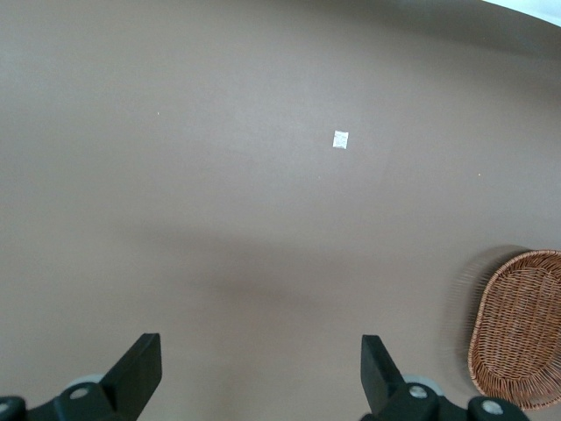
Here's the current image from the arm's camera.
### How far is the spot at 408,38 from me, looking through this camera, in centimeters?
56.5 centimeters

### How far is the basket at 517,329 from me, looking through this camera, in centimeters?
64.2 centimeters

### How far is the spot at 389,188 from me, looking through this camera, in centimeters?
59.8 centimeters

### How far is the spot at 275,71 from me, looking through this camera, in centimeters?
56.5 centimeters

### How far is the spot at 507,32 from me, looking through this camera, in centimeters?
57.3 centimeters

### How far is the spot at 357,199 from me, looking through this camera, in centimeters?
60.0 centimeters

